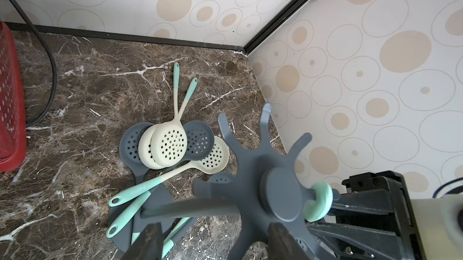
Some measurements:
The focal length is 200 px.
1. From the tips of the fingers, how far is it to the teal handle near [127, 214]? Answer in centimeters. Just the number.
35.9
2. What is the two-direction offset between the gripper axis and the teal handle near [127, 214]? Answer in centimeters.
left: 17.0, down: 24.0
